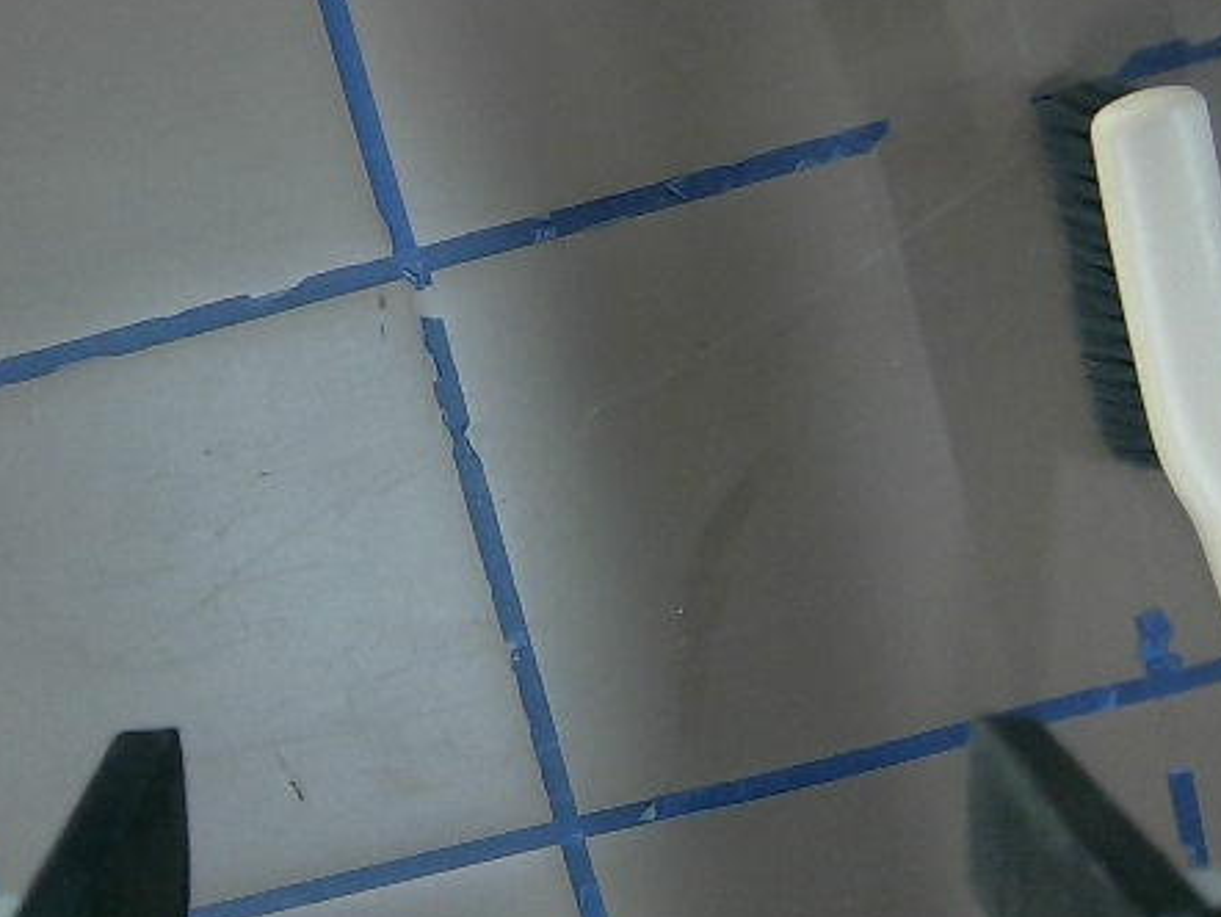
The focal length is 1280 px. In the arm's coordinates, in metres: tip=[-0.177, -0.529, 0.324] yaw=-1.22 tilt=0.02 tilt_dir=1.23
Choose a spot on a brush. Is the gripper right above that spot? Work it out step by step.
Brush: pixel (1133, 153)
Where the gripper would land: (524, 363)
Gap right in the picture: about 0.200 m
Gap up in the picture: about 0.075 m
Picture right, in the arm's axes = (cos(yaw), sin(yaw)) = (cos(-1.22), sin(-1.22)) = (0.344, -0.939)
Picture up, in the arm's axes = (-sin(yaw), cos(yaw)) = (0.939, 0.344)
Move = gap right * picture right + gap up * picture up = 0.200 * (0.344, -0.939) + 0.075 * (0.939, 0.344) = (0.139, -0.162) m
Goal = tip + move = (-0.177, -0.529) + (0.139, -0.162) = (-0.038, -0.691) m
Length of the move = sqrt(0.139^2 + (-0.162)^2) = 0.213 m
Lined up (within 0.02 m)? 0.213 >= 0.02, so no
